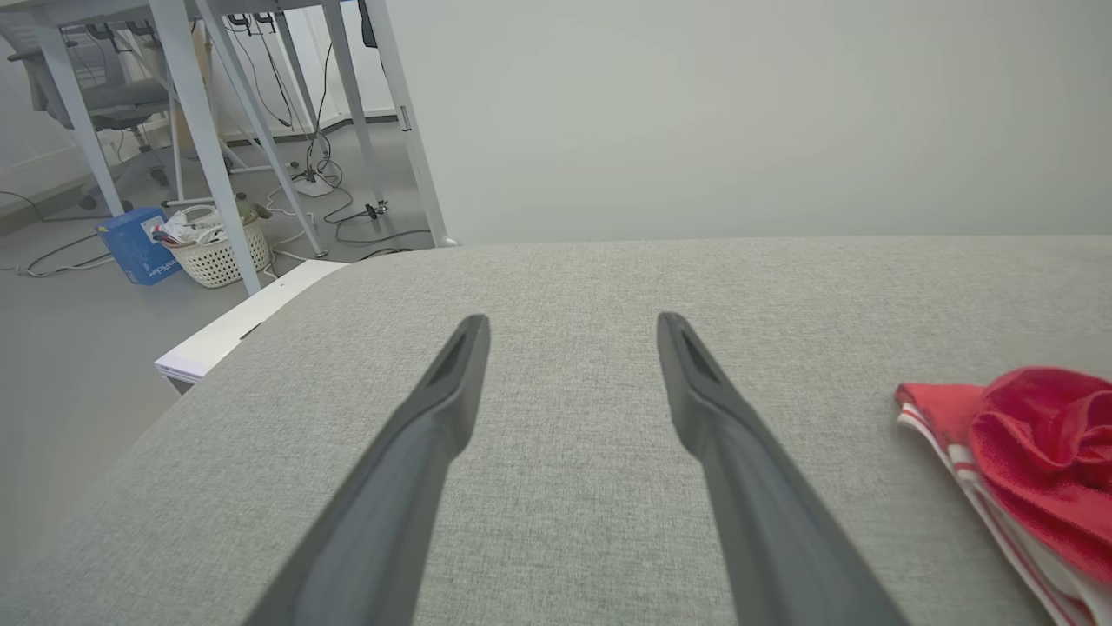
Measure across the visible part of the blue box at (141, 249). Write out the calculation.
Real size ≈ 23.5 cm
Endpoints: (126, 213), (155, 282)
Apparent size = √((155 − 126)² + (282 − 213)²) = 75 px
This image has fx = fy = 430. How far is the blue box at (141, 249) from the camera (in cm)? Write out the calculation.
Depth = focal length × real size ÷ apparent size = 430 × 23.5 ÷ 75 = 134.7 cm
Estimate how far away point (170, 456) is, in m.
0.253
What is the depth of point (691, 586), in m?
0.162
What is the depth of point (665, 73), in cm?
52.1
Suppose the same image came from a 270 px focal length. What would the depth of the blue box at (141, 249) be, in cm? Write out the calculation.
Depth = focal length × real size ÷ apparent size = 270 × 23.5 ÷ 75 = 84.6 cm
